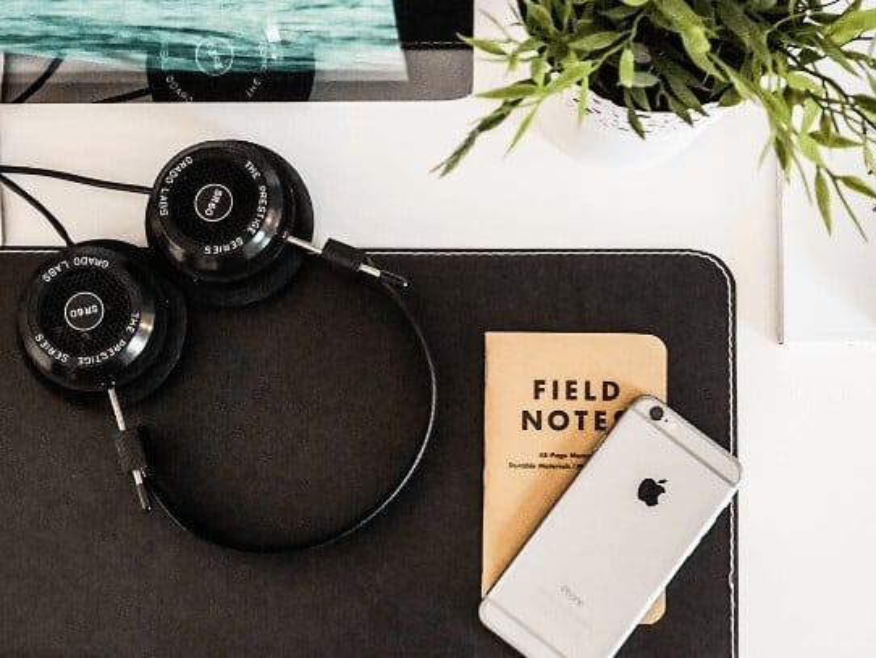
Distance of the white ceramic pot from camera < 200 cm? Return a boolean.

True

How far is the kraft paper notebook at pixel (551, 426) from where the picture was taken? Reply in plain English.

Around 77.1 cm.

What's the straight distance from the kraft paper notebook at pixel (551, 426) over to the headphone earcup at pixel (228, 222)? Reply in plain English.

Approximately 17.8 cm.

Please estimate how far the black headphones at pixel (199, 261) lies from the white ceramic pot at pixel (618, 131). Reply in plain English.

Looks like 20.0 cm.

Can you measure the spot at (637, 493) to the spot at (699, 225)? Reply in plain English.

That's roughly 13.5 cm.

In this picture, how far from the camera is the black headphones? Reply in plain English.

It's roughly 74.6 cm from the lens.

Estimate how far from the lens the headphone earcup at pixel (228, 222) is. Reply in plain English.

74.4 cm.

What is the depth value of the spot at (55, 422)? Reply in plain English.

Roughly 77.9 cm from the viewpoint.

